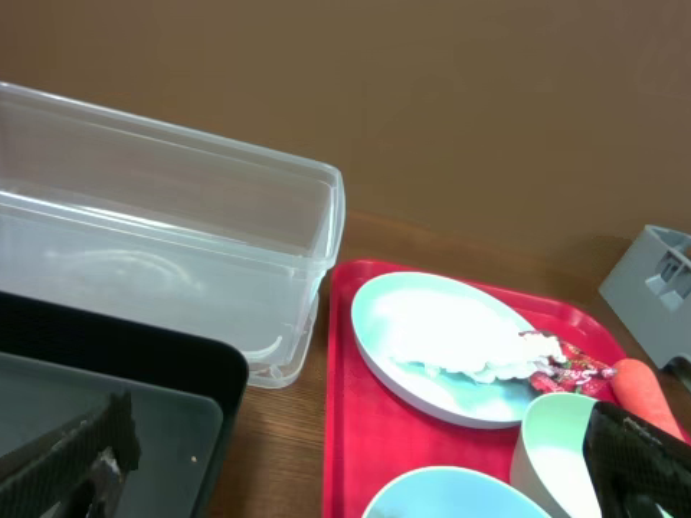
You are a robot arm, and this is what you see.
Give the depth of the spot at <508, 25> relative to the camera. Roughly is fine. 51 cm.
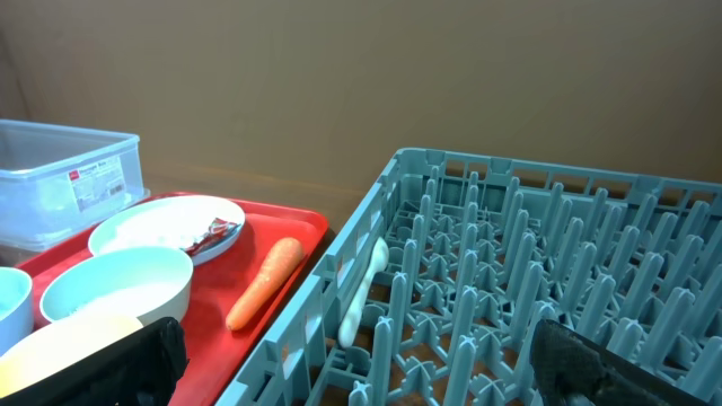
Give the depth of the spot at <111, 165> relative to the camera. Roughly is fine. 51 cm.
